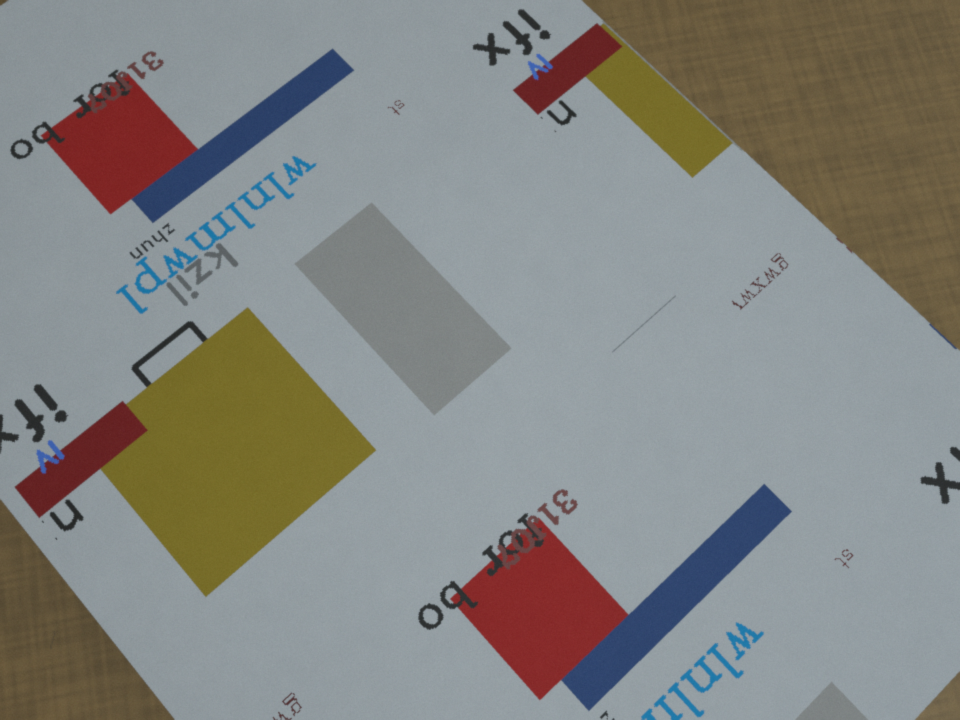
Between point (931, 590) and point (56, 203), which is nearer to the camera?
point (931, 590)

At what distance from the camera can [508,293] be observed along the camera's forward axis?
239 mm

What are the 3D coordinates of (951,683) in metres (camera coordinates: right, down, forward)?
(0.098, 0.067, 0.230)

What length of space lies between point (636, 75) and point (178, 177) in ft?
0.350

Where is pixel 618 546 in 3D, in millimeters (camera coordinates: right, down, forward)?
(28, 38, 223)

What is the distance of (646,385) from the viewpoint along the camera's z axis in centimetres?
23.4

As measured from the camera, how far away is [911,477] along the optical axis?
0.751 ft

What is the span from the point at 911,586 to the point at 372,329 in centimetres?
12.2

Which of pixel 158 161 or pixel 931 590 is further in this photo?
pixel 158 161

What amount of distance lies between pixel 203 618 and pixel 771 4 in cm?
19.9

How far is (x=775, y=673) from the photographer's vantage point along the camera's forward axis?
8.53 inches

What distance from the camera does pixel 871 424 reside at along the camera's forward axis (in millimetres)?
232

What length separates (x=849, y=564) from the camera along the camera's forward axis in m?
0.223

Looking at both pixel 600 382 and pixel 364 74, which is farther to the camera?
pixel 364 74

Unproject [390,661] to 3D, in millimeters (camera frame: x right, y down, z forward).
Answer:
(-17, 59, 216)

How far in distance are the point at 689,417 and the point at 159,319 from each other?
114 mm

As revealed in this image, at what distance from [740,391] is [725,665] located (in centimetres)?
5.6

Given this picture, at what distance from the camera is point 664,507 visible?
226 millimetres

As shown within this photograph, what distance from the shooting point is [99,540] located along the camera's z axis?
0.727ft

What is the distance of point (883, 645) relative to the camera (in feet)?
0.717

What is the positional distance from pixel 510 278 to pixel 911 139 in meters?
0.108
